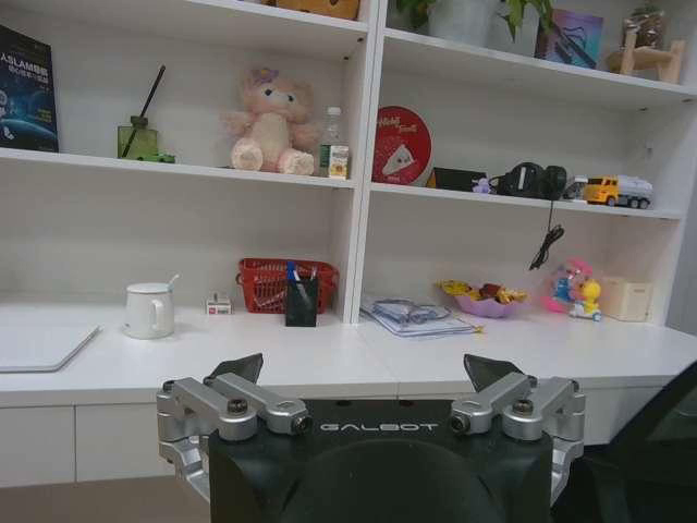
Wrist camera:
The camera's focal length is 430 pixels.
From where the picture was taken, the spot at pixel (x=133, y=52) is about 104.6 centimetres away.
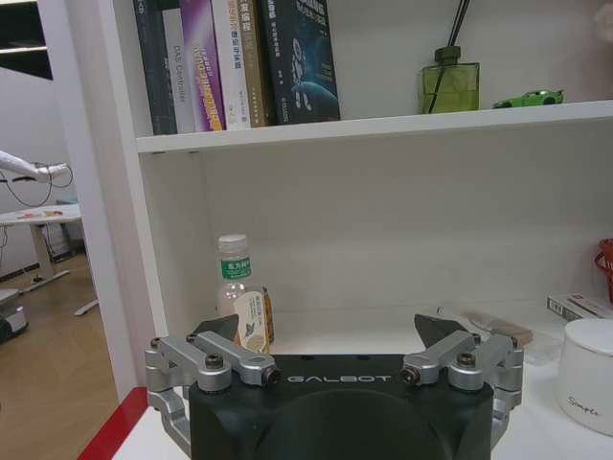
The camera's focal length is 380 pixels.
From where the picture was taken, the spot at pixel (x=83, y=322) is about 268.3 centimetres away.
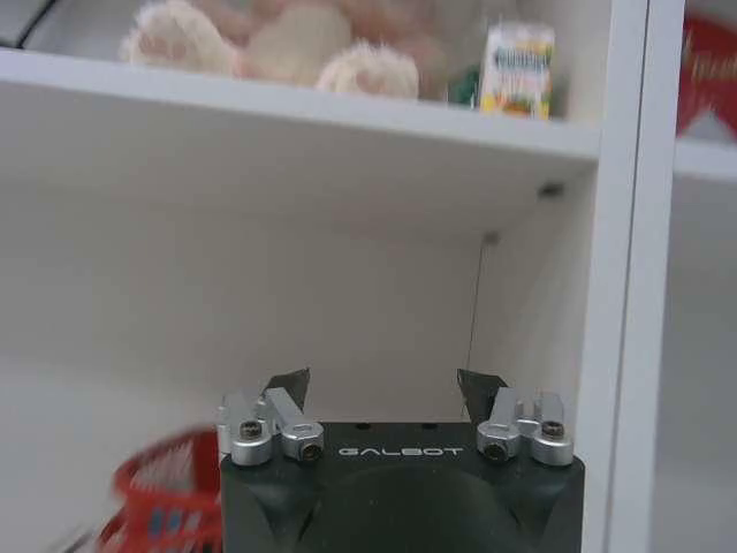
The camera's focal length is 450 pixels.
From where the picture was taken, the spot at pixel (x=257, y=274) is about 48.3 centimetres away.
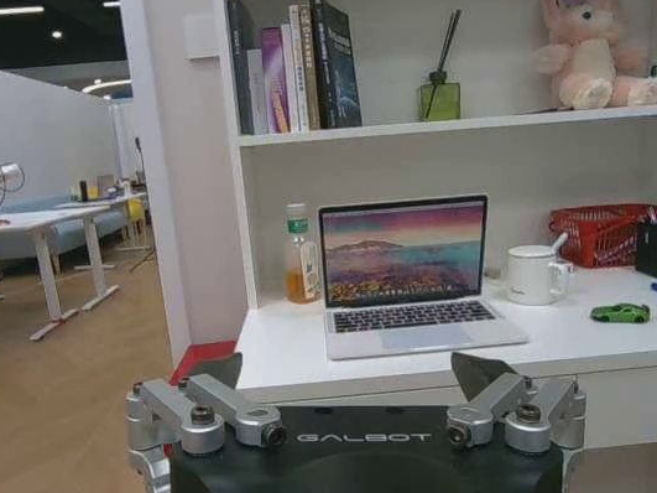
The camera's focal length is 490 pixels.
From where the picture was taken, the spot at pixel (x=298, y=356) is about 75.6 centimetres away.
